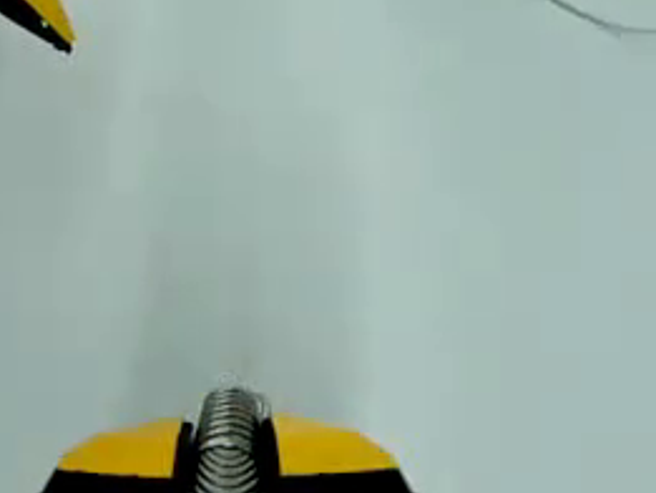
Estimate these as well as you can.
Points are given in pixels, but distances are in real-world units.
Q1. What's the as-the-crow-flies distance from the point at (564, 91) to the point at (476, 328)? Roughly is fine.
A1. About 14 centimetres

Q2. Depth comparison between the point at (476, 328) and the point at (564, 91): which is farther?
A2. The point at (564, 91)

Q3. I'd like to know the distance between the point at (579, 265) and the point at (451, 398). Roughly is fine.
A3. About 9 centimetres

